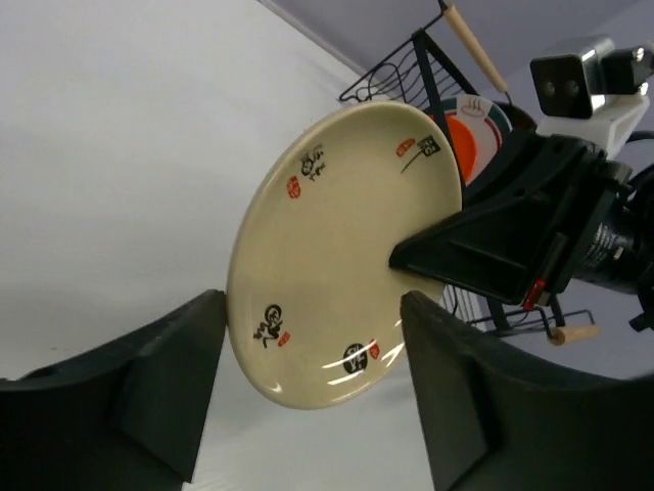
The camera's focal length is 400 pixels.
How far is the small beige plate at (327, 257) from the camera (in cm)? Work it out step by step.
Real span ≈ 13.6 cm
Edges: (307, 408), (374, 100)
Span in the image = √((374 - 307)² + (408 - 100)²) = 315 px
Distance = focal length · real span / span in the image = 400 · 13.6 / 315 = 17.3 cm
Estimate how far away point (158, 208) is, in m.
0.31
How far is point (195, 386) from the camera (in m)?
0.11
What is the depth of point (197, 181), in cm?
35.3
